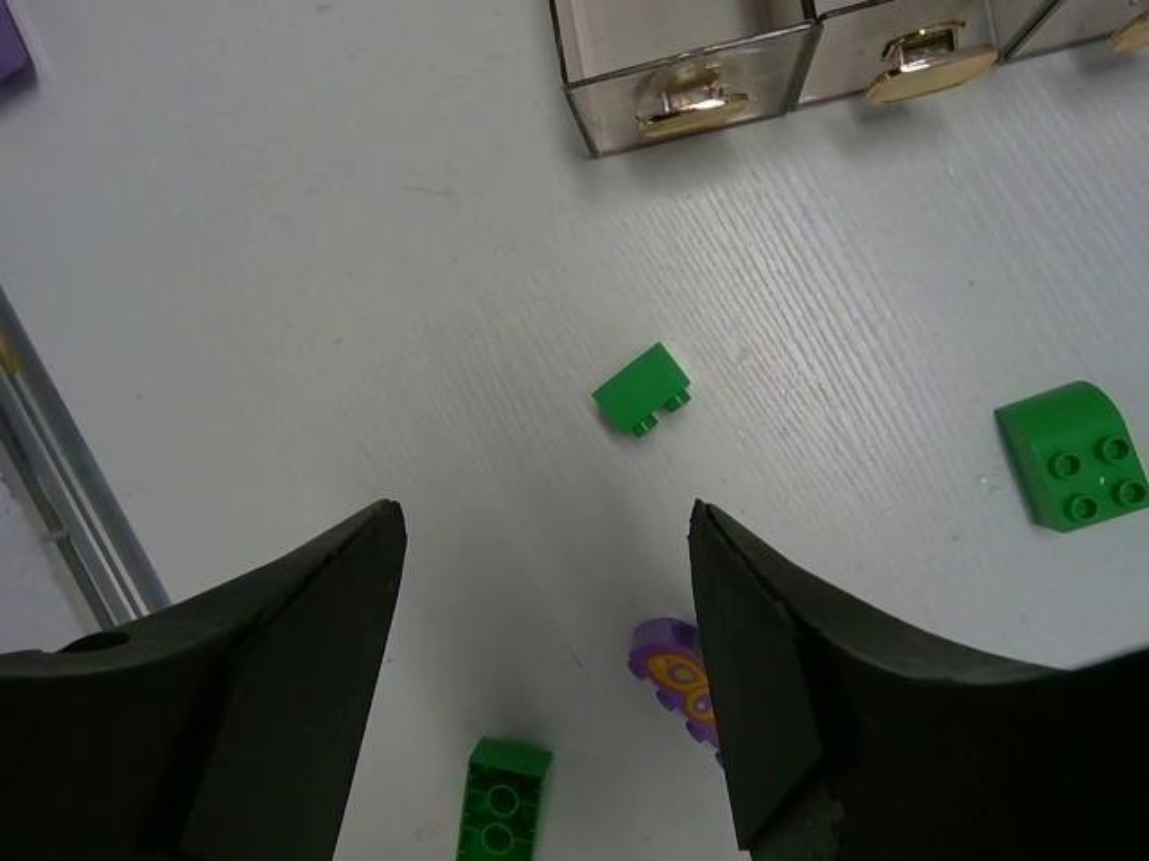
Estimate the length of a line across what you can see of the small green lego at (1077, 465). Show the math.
Physical size ~ 5.0 cm
Edge pixels: (1051, 391), (1098, 523)
Size in the image = sqrt((1098 - 1051)**2 + (523 - 391)**2) = 140 px
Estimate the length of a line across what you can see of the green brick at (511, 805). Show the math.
Physical size ~ 3.1 cm
Edge pixels: (465, 797), (539, 810)
Size in the image = sqrt((539 - 465)**2 + (810 - 797)**2) = 75 px
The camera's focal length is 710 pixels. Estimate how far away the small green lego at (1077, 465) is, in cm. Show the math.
Distance = focal length * physical size / size in the image = 710 * 5.0 / 140 = 25.4 cm
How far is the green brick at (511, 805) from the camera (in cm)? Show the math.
Distance = focal length * physical size / size in the image = 710 * 3.1 / 75 = 29.3 cm
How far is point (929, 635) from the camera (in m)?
0.08
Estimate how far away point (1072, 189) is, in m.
0.26
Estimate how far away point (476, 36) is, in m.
0.29
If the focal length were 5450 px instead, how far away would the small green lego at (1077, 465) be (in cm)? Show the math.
Distance = focal length * physical size / size in the image = 5450 * 5.0 / 140 = 194.6 cm
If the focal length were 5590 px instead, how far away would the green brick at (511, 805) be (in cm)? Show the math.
Distance = focal length * physical size / size in the image = 5590 * 3.1 / 75 = 231.1 cm
